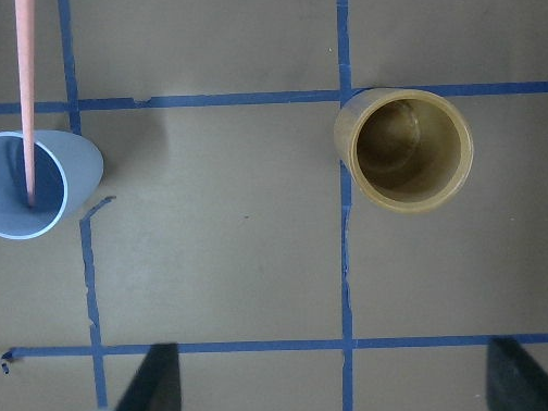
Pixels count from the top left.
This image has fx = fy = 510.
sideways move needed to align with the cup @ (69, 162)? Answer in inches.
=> From here, 7 in left.
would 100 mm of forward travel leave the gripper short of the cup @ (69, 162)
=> Yep.
